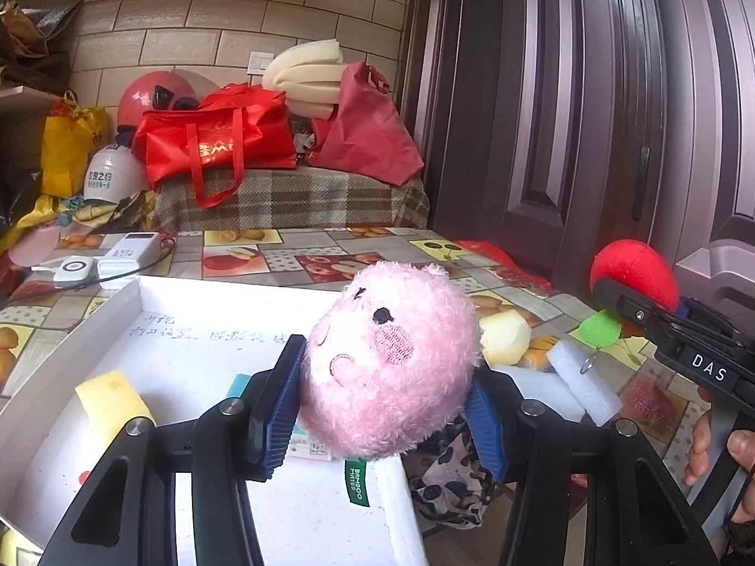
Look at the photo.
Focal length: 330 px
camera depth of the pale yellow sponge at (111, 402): 146 mm
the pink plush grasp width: 53 mm
